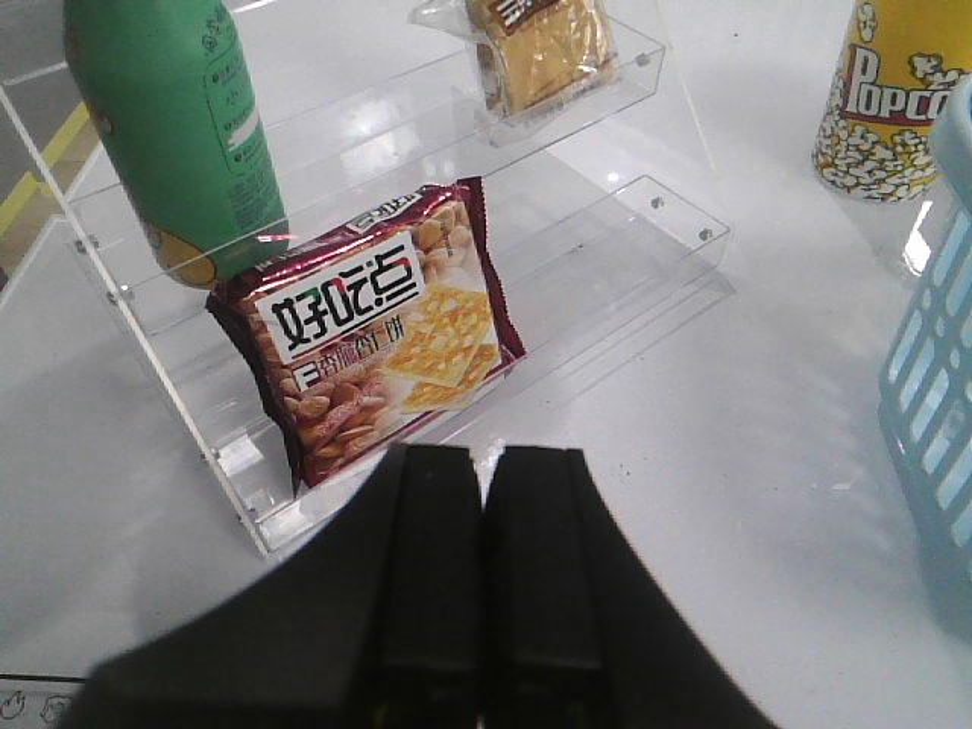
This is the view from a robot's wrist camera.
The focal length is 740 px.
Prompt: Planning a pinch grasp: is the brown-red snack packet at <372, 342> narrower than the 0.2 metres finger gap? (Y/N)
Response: Y

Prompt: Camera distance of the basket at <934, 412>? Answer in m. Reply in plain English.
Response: The distance from the camera to the basket at <934, 412> is 0.363 metres.

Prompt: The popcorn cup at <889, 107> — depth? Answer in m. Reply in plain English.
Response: The z-distance from the camera to the popcorn cup at <889, 107> is 0.499 metres.

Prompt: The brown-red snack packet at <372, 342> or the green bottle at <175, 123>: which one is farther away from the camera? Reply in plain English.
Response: Ranking the brown-red snack packet at <372, 342> and the green bottle at <175, 123> by depth, the farther comes out as the brown-red snack packet.

